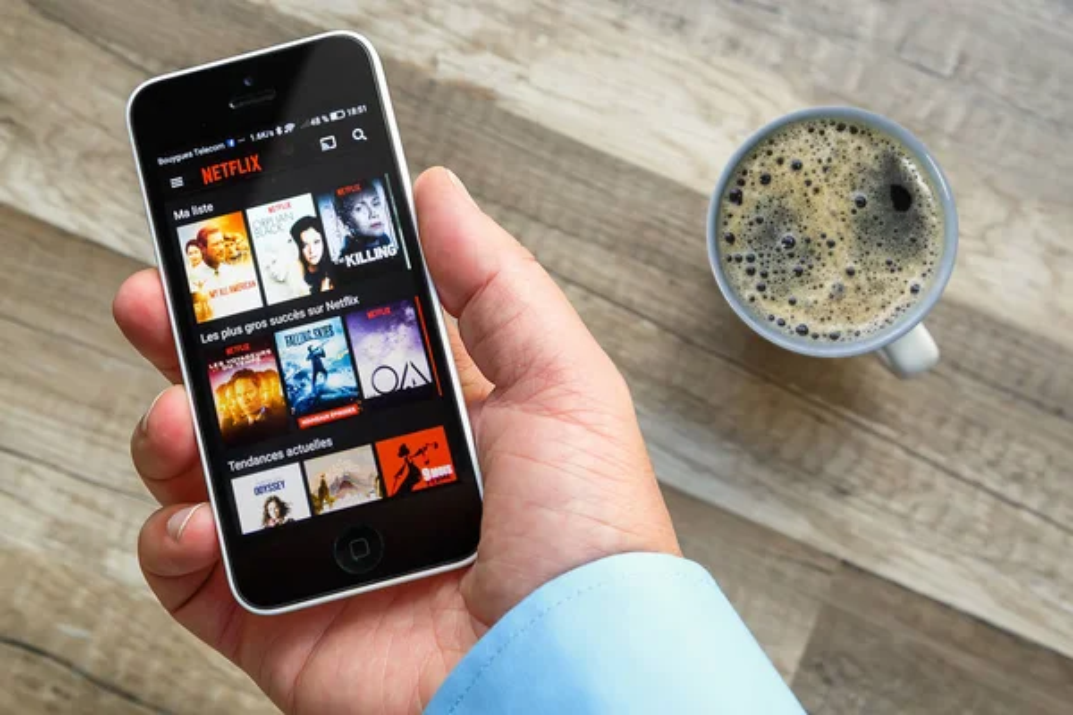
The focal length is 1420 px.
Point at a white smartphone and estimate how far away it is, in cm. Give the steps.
Pixel: (304, 322)
Opposite edges: (245, 54), (363, 590)
Size in the image = sqrt((363 - 245)^2 + (590 - 54)^2) = 549 px
Actual size ≈ 13.5 cm
Distance from the camera = focal length * actual size / size in the image = 1420 * 13.5 / 549 = 34.9 cm
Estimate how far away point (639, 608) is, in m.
0.317
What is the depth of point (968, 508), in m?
0.408
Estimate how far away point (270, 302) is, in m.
0.351
